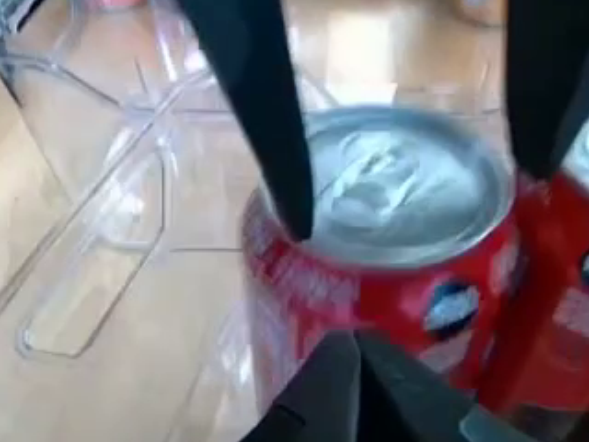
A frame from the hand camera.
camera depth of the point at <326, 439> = 0.065 metres.
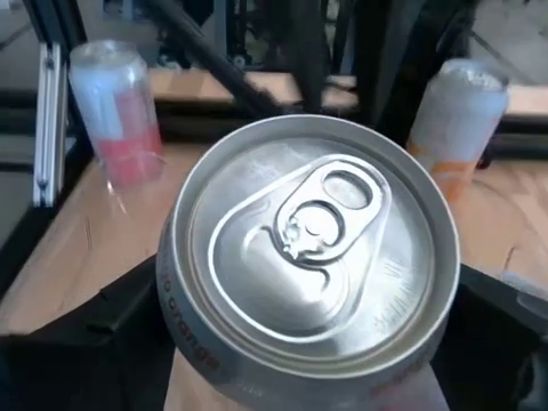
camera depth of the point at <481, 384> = 0.073 metres.
